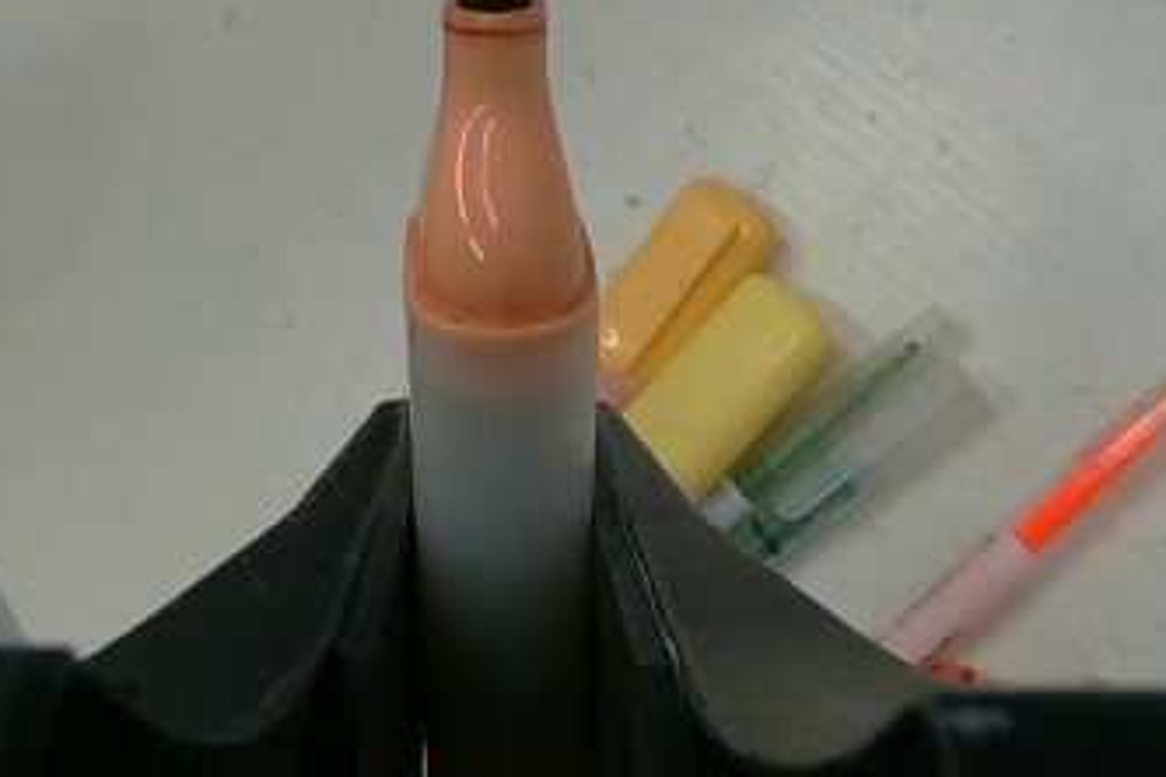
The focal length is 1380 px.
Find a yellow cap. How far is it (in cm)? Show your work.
Pixel: (758, 348)
Endpoints: (688, 343), (773, 421)
Size in the image = √((773 - 688)² + (421 - 343)²) = 115 px
True size ≈ 2.2 cm
Distance from the camera = focal length × true size / size in the image = 1380 × 2.2 / 115 = 26.4 cm
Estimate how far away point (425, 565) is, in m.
0.103
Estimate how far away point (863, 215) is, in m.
0.284
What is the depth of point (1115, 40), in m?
0.271
